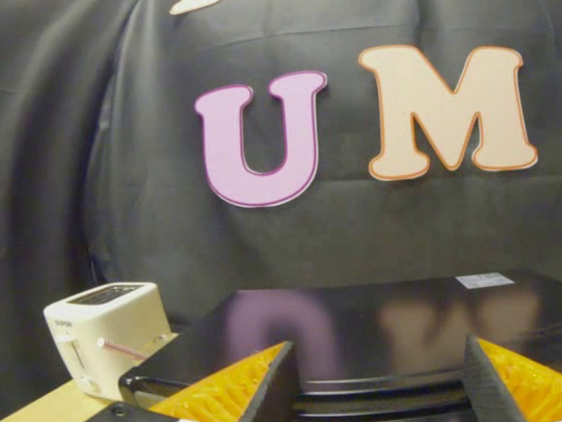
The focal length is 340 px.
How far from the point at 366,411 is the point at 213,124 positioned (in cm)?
71.1

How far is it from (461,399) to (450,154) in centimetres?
57.0

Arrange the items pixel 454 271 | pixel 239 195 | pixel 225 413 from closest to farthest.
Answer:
pixel 225 413 < pixel 454 271 < pixel 239 195

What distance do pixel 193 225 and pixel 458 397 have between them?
68.9cm

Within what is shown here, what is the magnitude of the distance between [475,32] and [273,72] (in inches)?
18.01

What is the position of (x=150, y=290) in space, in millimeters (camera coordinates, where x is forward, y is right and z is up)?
(518, -223, -142)

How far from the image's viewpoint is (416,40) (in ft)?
1.973

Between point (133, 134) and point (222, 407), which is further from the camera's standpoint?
point (133, 134)

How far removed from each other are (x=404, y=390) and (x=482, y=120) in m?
0.626

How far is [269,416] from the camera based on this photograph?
0.103 metres

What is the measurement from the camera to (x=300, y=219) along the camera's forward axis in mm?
670

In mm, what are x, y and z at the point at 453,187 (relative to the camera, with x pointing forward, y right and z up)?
(583, 323, 53)

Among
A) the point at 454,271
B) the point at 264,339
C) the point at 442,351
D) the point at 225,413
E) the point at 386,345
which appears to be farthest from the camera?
the point at 454,271

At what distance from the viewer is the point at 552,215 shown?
52.7 cm

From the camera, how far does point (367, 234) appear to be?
0.632m

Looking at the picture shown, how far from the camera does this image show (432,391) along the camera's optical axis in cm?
12.6

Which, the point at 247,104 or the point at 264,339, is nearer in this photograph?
the point at 264,339

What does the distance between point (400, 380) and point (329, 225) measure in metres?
0.524

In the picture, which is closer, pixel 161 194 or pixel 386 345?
pixel 386 345

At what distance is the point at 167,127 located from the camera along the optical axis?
0.777 metres

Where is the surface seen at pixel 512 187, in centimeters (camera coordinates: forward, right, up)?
(54.9, 44.4, 5.6)

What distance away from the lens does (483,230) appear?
1.866ft

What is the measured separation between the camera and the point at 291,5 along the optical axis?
0.694 m
